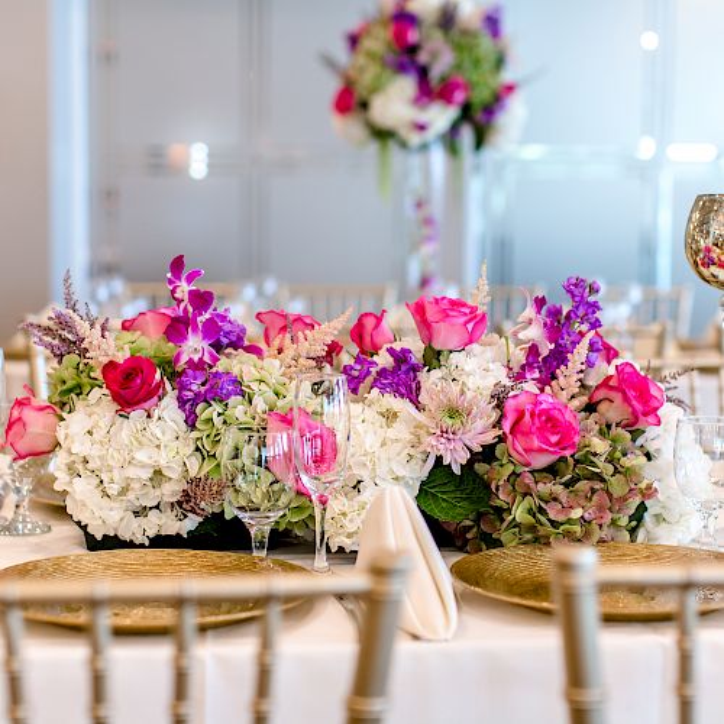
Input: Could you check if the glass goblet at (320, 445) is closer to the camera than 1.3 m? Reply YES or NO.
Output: NO
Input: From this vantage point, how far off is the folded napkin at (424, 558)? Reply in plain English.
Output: Maybe 2.08 m.
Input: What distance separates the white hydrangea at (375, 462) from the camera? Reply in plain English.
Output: Estimated at 2.29 m.
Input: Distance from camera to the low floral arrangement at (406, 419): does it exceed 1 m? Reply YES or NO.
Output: YES
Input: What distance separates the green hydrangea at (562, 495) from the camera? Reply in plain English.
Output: I'd estimate 2.28 m.
